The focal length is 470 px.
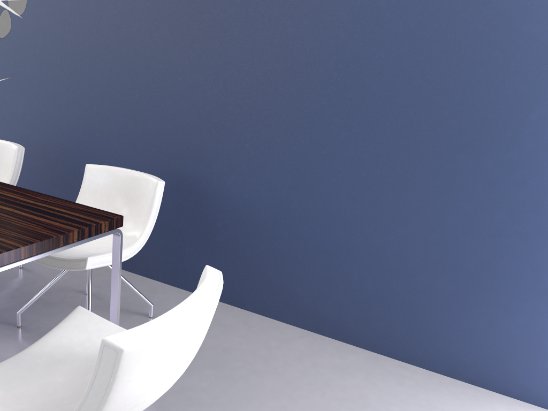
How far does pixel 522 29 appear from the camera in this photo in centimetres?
205

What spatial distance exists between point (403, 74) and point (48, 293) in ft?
7.67

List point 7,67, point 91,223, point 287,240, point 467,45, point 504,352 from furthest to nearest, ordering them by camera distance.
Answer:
point 7,67 > point 287,240 > point 504,352 > point 467,45 > point 91,223

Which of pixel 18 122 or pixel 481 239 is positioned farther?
pixel 18 122

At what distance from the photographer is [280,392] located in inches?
86.2

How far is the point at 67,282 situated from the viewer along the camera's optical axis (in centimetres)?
297

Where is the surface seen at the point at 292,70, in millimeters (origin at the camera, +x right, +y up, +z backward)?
(97, 713, -2506)

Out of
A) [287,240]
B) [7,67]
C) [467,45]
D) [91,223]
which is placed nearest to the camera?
[91,223]

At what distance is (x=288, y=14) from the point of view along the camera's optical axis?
246 cm

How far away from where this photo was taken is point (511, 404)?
91.0 inches

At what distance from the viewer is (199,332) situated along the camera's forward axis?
4.07 feet

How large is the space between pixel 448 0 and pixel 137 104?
184 centimetres

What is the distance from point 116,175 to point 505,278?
2.08 m

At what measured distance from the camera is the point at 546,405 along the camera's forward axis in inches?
90.8

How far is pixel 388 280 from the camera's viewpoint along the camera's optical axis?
98.9 inches

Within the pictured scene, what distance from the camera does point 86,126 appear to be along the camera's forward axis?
3148mm

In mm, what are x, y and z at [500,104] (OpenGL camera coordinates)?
(1021, 458, -2143)

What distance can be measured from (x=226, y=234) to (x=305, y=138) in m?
0.77

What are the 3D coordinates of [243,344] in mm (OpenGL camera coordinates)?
(-161, -744, -2534)

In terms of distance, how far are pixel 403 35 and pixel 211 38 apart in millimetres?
1056

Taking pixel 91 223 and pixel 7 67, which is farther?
pixel 7 67

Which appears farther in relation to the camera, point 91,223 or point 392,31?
point 392,31

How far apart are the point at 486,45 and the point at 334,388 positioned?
173cm
